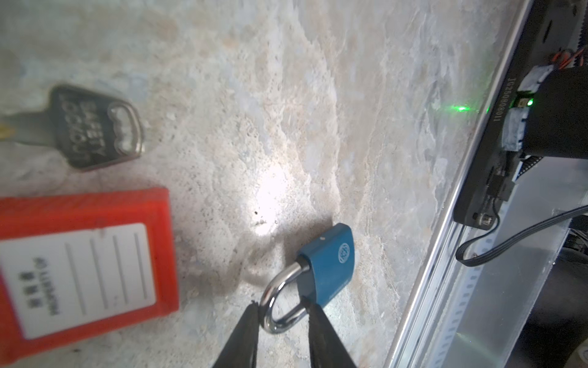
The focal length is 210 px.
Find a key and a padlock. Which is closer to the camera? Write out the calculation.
Key: at (88, 124), depth: about 6.4 cm
Padlock: at (321, 270), depth: about 10.4 cm
Compare the depths: 6.4 < 10.4
Answer: key
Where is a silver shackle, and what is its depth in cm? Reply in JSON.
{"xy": [270, 325], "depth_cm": 9.5}
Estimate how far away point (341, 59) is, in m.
0.101
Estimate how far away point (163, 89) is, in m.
0.072
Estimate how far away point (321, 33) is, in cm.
9.3
